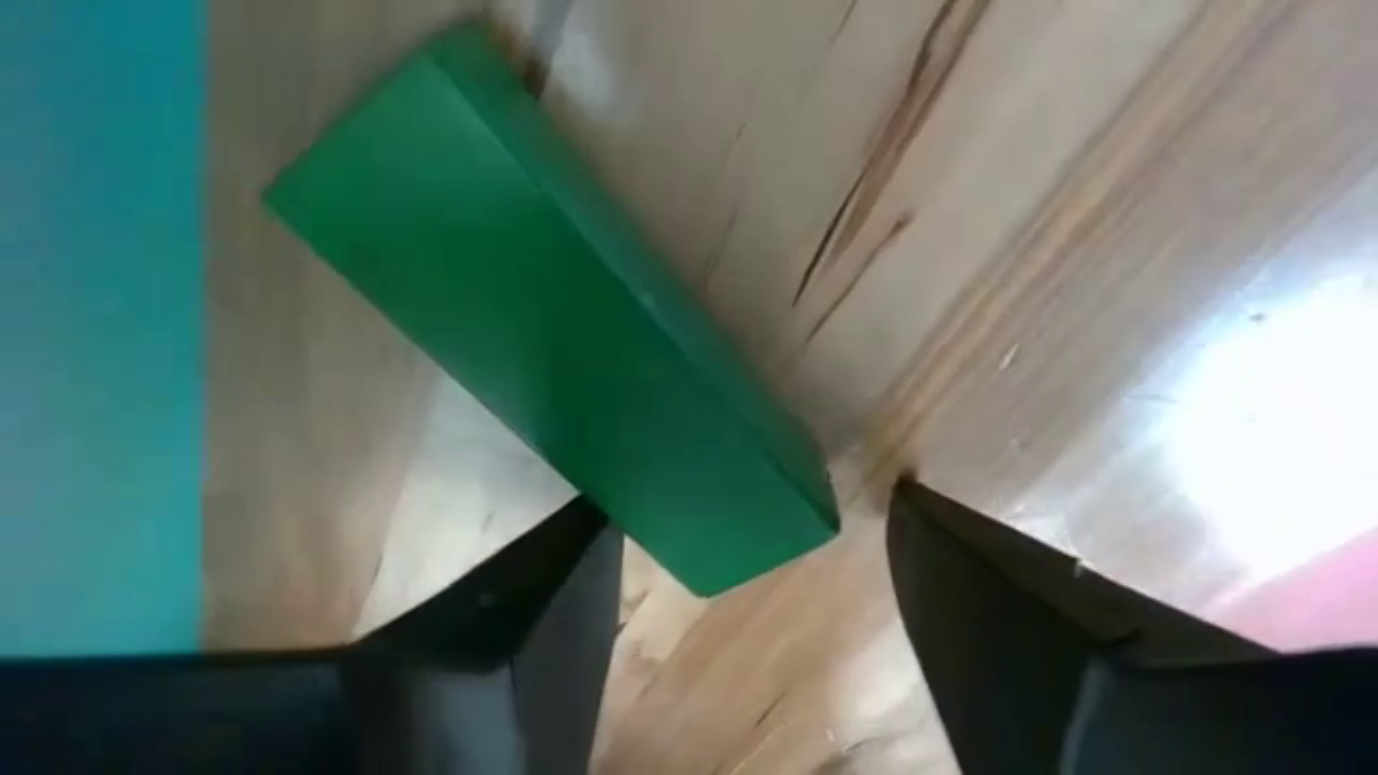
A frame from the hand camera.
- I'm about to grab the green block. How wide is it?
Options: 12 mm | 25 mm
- 25 mm
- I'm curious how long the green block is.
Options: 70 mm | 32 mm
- 70 mm
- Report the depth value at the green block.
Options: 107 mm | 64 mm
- 64 mm
